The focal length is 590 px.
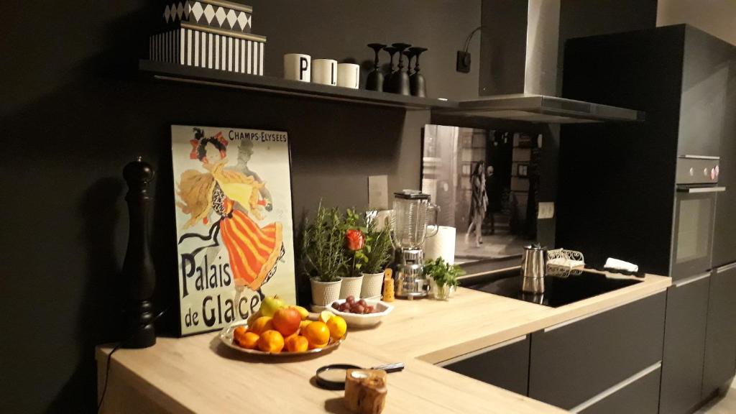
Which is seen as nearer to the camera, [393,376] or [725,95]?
[393,376]

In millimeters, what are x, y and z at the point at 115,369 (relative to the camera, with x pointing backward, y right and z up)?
(-1536, -655, -420)

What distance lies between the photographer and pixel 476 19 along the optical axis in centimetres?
276

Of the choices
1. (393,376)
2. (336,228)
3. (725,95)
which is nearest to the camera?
(393,376)

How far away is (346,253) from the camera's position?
2143 millimetres

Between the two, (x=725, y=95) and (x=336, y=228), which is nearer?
(x=336, y=228)

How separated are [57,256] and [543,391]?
161 centimetres

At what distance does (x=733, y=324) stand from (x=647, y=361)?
126 centimetres

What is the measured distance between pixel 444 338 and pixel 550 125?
6.12ft

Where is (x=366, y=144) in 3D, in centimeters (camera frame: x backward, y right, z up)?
(-233, 0, 25)

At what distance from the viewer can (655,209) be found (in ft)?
9.75

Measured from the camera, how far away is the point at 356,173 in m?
2.30

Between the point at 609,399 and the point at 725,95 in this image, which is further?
the point at 725,95

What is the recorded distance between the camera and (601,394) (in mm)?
2430

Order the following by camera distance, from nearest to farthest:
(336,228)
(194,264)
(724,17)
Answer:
(194,264) < (336,228) < (724,17)

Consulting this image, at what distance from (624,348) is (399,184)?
1203 millimetres

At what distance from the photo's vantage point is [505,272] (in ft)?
9.55

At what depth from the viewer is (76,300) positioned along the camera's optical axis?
1613mm

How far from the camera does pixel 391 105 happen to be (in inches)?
88.7

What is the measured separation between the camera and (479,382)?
1455 millimetres

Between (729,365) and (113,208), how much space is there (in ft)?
12.0

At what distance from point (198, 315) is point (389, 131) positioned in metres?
1.08

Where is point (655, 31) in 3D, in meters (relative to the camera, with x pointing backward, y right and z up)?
(-2.96, 1.44, 0.87)
